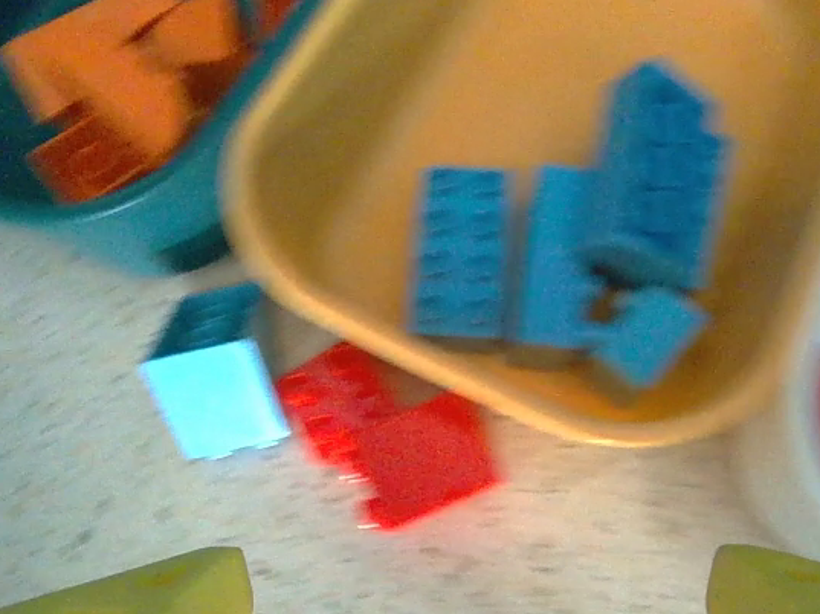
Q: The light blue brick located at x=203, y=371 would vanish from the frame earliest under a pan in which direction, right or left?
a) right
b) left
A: a) right
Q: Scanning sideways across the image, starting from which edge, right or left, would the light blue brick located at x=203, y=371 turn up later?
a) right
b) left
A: a) right
